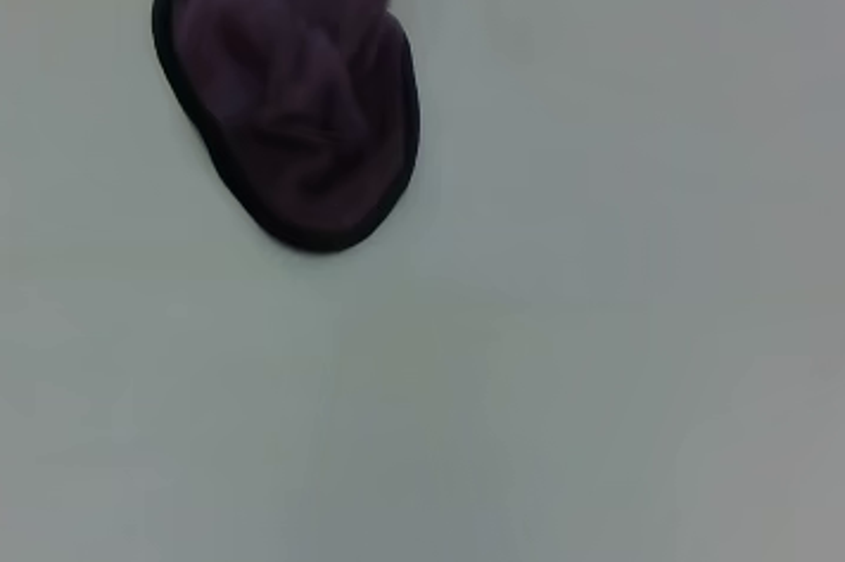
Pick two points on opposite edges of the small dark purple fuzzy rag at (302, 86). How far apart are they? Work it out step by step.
Physical size: about 12.5 cm
Edges: (155, 26), (418, 134)
Size in pixels = sqrt((418 - 155)^2 + (134 - 26)^2) = 284 px
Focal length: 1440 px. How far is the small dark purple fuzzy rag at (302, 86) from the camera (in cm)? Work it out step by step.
Distance = focal length * physical size / size in pixels = 1440 * 12.5 / 284 = 63.4 cm
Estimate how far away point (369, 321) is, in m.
0.56
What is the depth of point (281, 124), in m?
0.58
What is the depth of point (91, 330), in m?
0.55
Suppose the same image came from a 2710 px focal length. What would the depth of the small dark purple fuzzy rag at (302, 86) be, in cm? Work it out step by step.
Distance = focal length * physical size / size in pixels = 2710 * 12.5 / 284 = 119.3 cm
